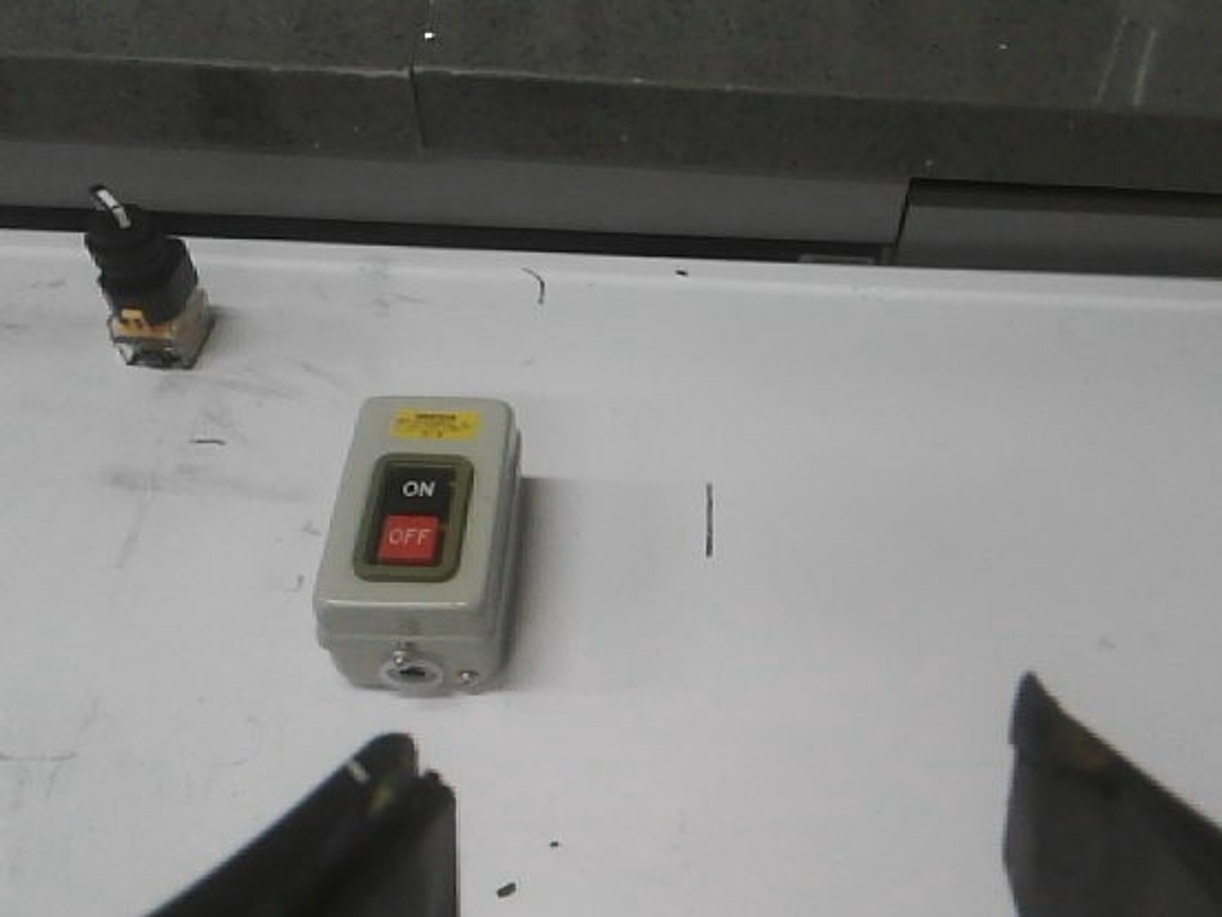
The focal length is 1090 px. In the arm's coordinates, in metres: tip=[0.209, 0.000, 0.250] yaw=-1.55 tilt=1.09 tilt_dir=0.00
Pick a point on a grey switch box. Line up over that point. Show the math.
Grey switch box: at (415, 581)
Going straight down, the gripper lands: below the picture
Error right in the picture ≈ -0.092 m
Error up in the picture ≈ 0.160 m
Picture right, in the arm's axes = (cos(yaw), sin(yaw)) = (cos(-1.55), sin(-1.55)) = (0.021, -1.000)
Picture up, in the arm's axes = (-sin(yaw), cos(yaw)) = (1.000, 0.021)
Move = error right × picture right + error up × picture up = -0.092 × (0.021, -1.000) + 0.160 × (1.000, 0.021) = (0.158, 0.095) m
Goal = tip + move = (0.209, 0.000) + (0.158, 0.095) = (0.367, 0.095) m
Length of the move = √(0.158² + 0.095²) = 0.184 m
Already lined up (within 0.02 m)? 0.184 ≥ 0.02, so no
